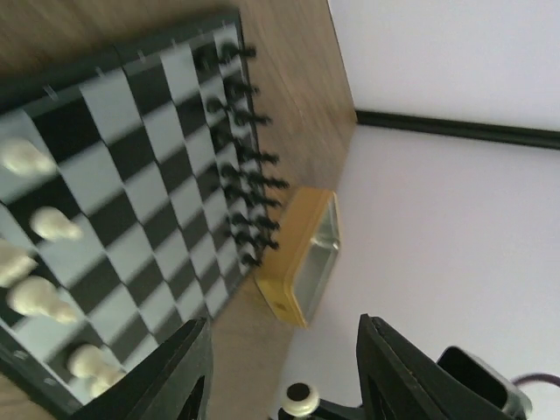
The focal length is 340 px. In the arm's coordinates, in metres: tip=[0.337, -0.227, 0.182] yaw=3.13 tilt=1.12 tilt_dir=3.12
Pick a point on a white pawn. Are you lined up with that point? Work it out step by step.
White pawn: at (31, 297)
Where the gripper would land if lowered straight down: left of the picture
Offset right in the picture ≈ 0.004 m
Offset up in the picture ≈ -0.040 m
Picture right, in the arm's axes = (cos(yaw), sin(yaw)) = (cos(3.13), sin(3.13)) = (-1.000, 0.012)
Picture up, in the arm's axes = (-sin(yaw), cos(yaw)) = (-0.012, -1.000)
Move = offset right × picture right + offset up × picture up = 0.004 × (-1.000, 0.012) + (-0.040) × (-0.012, -1.000) = (-0.004, 0.040) m
Goal = tip + move = (0.337, -0.227) + (-0.004, 0.040) = (0.333, -0.187) m
Length of the move = √((-0.004)² + 0.040²) = 0.040 m
Lined up (within 0.02 m)? 0.040 ≥ 0.02, so no
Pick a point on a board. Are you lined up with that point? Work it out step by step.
Board: at (129, 129)
Where the gripper would land if lowered straight down: left of the picture
Offset right in the picture ≈ 0.093 m
Offset up in the picture ≈ 0.029 m
Picture right, in the arm's axes = (cos(yaw), sin(yaw)) = (cos(3.13), sin(3.13)) = (-1.000, 0.012)
Picture up, in the arm's axes = (-sin(yaw), cos(yaw)) = (-0.012, -1.000)
Move = offset right × picture right + offset up × picture up = 0.093 × (-1.000, 0.012) + 0.029 × (-0.012, -1.000) = (-0.093, -0.028) m
Goal = tip + move = (0.337, -0.227) + (-0.093, -0.028) = (0.244, -0.255) m
Length of the move = √((-0.093)² + (-0.028)²) = 0.097 m
Lined up (within 0.02 m)? 0.097 ≥ 0.02, so no
